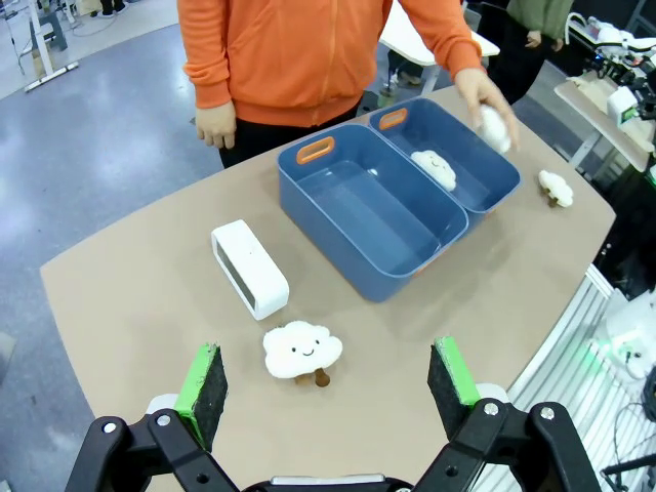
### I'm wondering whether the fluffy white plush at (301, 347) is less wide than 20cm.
Yes.

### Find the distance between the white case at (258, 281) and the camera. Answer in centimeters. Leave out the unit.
46

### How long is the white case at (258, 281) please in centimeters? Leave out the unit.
14

